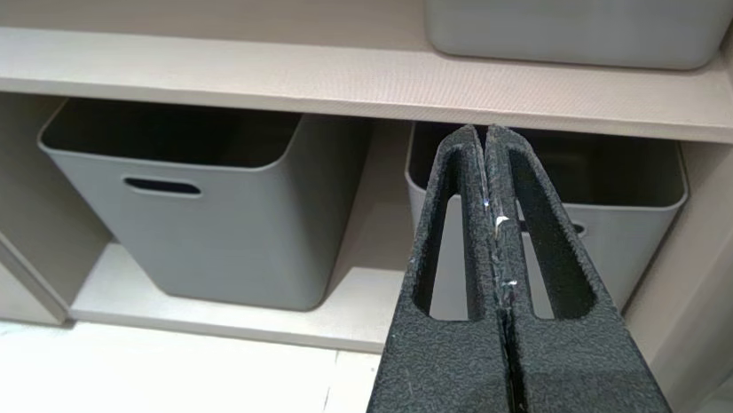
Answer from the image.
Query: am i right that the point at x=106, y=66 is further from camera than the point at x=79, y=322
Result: no
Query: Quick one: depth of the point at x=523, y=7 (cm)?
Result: Its depth is about 40.8 cm.
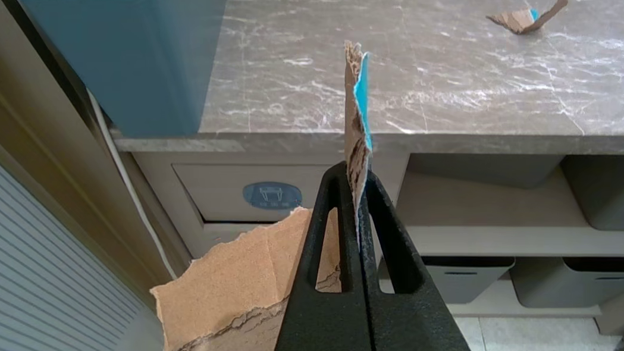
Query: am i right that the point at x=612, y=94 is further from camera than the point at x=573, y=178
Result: no
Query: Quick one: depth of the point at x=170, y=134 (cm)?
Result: Its depth is about 47.2 cm.
